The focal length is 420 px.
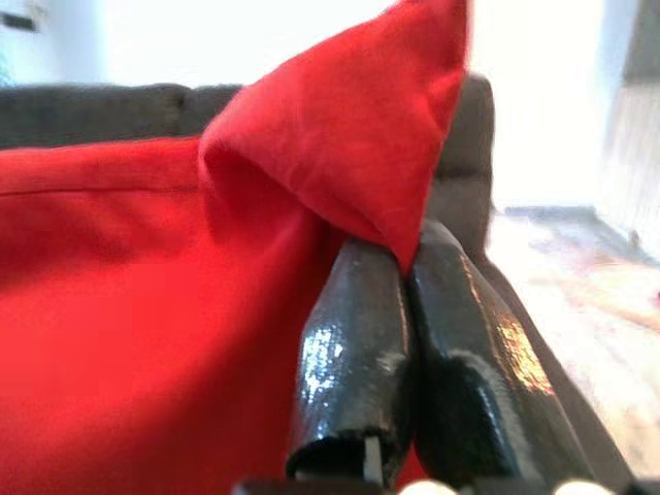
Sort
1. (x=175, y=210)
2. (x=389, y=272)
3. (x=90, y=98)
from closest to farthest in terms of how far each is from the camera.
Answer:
(x=389, y=272) → (x=175, y=210) → (x=90, y=98)

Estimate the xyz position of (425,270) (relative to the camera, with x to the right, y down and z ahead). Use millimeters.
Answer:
(14, 4, 63)

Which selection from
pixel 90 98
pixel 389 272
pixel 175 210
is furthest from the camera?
pixel 90 98

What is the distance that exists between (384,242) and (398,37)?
34mm

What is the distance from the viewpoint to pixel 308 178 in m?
0.072

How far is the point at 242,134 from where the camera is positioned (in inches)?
3.14

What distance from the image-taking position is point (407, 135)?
69 mm

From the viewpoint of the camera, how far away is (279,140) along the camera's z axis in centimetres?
7.4

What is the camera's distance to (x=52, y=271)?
0.358 feet

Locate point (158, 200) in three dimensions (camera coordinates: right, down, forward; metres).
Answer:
(-0.045, -0.011, 0.109)

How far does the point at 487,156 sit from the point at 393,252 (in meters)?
0.859

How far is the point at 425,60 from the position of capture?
0.067m

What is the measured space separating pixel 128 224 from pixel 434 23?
3.41 inches

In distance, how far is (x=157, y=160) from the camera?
109mm

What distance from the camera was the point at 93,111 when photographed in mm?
848

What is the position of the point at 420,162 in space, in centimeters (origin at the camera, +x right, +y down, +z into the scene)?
(1.5, -1.3, 6.9)

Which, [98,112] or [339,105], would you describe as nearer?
[339,105]

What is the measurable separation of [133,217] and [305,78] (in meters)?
0.063

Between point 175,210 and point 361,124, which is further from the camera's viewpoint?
point 175,210

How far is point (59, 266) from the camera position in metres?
0.109

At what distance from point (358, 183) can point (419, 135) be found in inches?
0.51

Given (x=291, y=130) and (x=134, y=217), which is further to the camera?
(x=134, y=217)
